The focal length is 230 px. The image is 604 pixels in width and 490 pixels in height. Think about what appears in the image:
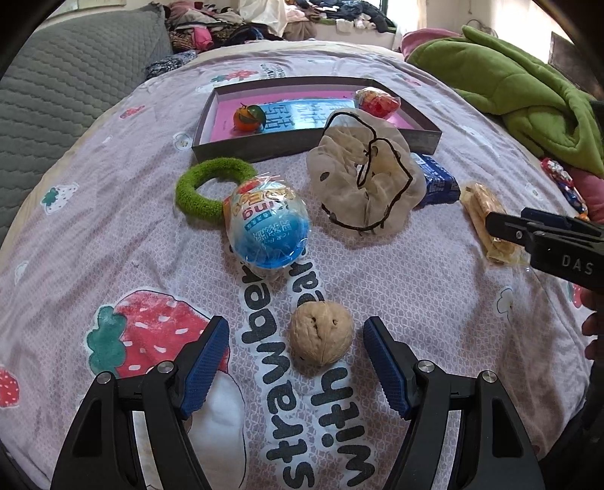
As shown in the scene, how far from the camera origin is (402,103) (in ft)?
0.94

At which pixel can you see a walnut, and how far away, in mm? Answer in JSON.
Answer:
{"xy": [322, 342], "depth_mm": 102}

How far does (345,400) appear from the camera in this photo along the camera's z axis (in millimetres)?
104

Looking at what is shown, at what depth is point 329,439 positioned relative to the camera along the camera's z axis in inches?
3.63

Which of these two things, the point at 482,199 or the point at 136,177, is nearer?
the point at 482,199

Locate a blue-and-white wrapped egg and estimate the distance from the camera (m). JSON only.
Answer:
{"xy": [267, 226], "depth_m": 0.124}

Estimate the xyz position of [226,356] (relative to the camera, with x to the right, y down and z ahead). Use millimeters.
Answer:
(-41, 56, 120)

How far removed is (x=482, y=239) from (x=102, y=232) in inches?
13.76

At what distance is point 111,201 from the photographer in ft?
0.63

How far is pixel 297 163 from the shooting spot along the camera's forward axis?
217 millimetres

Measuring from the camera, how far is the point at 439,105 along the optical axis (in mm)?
356

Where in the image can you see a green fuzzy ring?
[211, 187]

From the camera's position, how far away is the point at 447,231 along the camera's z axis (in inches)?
6.44

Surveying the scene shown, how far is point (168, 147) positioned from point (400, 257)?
289 mm

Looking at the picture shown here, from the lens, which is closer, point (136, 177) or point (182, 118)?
point (136, 177)

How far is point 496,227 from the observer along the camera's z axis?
12.5 cm

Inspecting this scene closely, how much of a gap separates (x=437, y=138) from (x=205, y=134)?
29.4 cm

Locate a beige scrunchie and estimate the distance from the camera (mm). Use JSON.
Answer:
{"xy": [364, 185], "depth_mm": 160}

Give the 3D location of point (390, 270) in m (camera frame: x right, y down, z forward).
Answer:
(0.059, 0.008, 0.141)

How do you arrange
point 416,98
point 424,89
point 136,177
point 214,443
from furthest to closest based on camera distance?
point 424,89
point 416,98
point 136,177
point 214,443

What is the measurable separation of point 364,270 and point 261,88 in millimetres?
378
